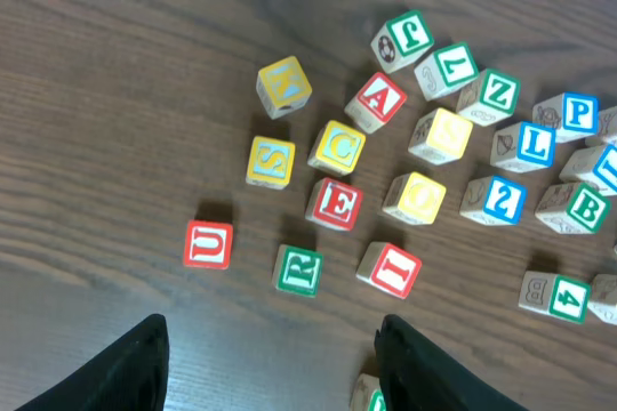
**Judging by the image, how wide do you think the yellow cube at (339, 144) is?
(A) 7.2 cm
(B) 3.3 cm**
(B) 3.3 cm

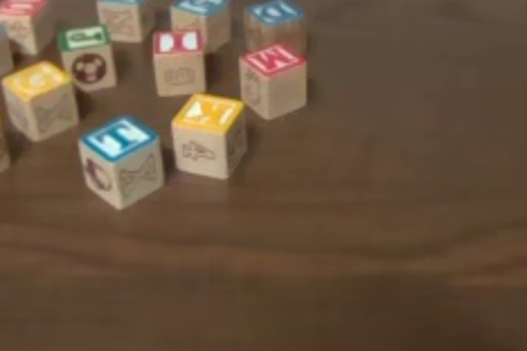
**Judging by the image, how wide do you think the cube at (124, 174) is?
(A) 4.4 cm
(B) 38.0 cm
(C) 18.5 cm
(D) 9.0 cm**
(A) 4.4 cm

